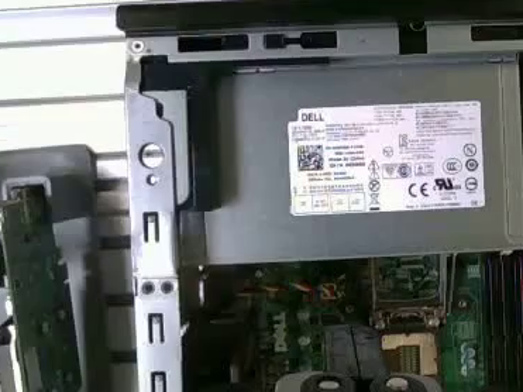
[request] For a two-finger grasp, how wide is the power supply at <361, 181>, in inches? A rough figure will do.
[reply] It's about 3 inches across.
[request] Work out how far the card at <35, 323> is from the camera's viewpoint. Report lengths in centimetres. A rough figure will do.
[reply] It's about 31 centimetres away.
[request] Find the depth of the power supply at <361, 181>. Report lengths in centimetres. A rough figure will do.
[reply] 22 centimetres or so.
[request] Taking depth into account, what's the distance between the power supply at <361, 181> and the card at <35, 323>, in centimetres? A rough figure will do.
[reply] roughly 22 centimetres
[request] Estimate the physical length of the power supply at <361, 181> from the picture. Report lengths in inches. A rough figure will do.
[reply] Best guess, 5 inches.
